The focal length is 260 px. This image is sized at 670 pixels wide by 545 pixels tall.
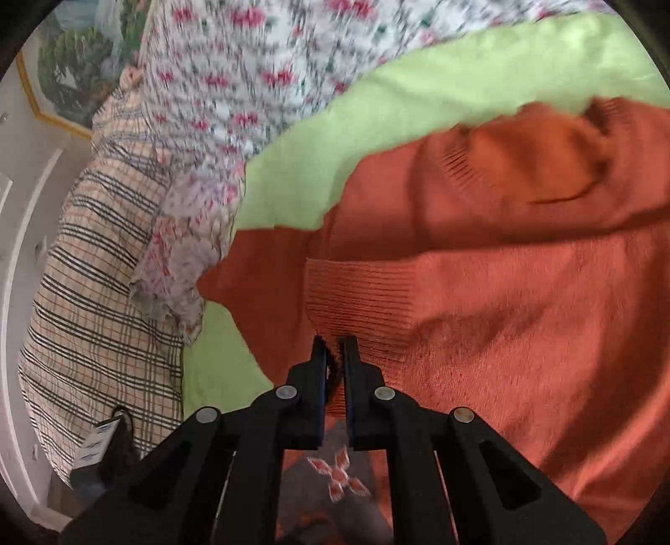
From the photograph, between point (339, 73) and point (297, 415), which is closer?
point (297, 415)

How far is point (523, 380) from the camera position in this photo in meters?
0.099

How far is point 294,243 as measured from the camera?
311 millimetres

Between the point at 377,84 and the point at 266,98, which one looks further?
the point at 266,98

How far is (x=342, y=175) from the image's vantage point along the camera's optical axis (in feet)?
0.948

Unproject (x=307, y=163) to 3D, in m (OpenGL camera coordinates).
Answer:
(-0.038, 0.162, -0.347)

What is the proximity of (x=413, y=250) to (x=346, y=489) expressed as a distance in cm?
20.3

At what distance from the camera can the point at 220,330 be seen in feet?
1.479

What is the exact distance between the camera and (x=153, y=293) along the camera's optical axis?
0.526 meters

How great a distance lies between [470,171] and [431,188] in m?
0.036

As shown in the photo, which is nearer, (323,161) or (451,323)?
(451,323)

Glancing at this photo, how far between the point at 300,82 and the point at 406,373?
373 mm

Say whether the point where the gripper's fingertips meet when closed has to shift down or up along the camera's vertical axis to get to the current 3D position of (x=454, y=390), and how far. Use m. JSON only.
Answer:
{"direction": "down", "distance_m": 0.025}

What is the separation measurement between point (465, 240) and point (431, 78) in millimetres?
184

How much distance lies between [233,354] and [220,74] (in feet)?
1.469

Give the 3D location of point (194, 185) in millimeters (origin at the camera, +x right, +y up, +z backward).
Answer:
(-339, 217, -532)

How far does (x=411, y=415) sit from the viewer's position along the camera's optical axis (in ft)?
0.210

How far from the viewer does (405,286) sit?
127 mm

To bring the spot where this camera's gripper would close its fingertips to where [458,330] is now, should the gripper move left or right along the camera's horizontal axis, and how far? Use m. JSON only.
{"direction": "right", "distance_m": 0.066}

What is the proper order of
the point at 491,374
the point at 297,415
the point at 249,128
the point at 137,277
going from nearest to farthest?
the point at 297,415
the point at 491,374
the point at 249,128
the point at 137,277

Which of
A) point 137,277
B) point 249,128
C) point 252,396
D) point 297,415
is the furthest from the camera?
point 137,277

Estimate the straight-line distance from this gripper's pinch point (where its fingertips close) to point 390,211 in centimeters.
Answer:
13.3

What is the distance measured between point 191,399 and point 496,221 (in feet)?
1.996

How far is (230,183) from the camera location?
0.548 metres

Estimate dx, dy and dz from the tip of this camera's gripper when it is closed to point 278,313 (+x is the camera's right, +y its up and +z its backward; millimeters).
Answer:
(-66, -8, -162)

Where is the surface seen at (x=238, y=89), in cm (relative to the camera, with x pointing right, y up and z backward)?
(-15.1, 29.2, -30.6)

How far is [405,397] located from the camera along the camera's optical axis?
0.073 meters
